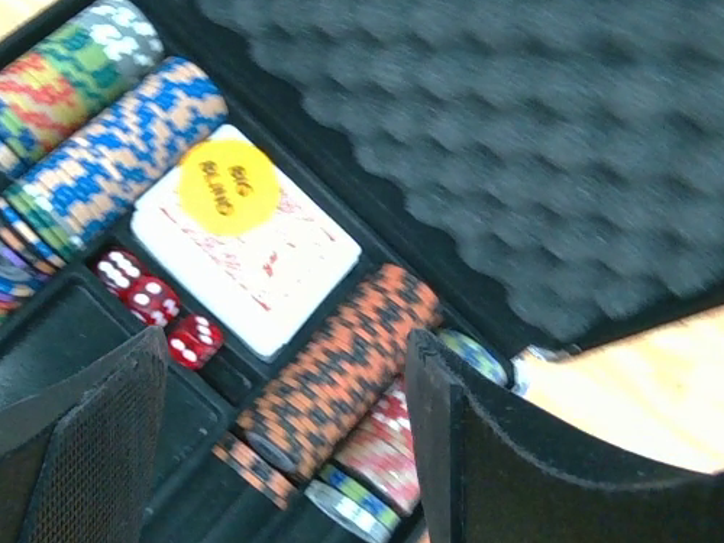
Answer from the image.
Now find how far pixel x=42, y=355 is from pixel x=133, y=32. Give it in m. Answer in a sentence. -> My estimate is 0.155 metres.
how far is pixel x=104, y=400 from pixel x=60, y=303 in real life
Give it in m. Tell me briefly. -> Close to 0.206 metres.
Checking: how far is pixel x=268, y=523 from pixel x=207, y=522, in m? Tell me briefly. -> Straight line: 0.028 metres.
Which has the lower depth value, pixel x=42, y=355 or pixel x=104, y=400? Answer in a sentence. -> Pretty sure it's pixel x=104, y=400.
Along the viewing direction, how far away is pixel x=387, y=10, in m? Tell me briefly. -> Somewhere near 0.245 metres.
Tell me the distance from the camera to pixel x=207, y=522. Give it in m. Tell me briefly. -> Estimated at 0.280 metres.
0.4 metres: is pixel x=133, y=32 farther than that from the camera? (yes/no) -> no
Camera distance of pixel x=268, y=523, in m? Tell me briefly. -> Somewhere near 0.288 metres.
